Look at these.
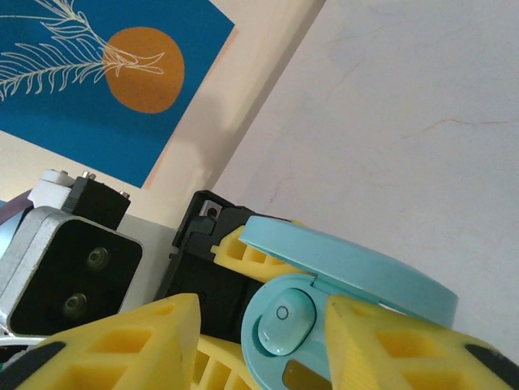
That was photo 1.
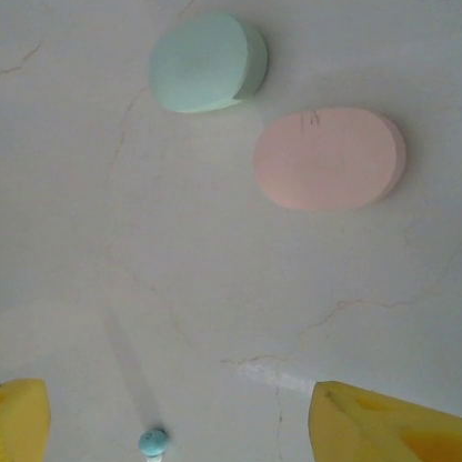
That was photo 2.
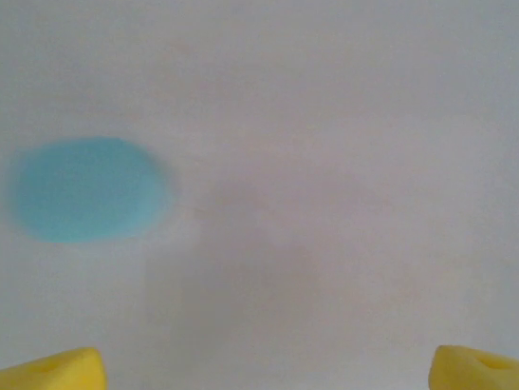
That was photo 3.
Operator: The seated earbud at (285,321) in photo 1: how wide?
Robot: Best guess: 2.2 centimeters.
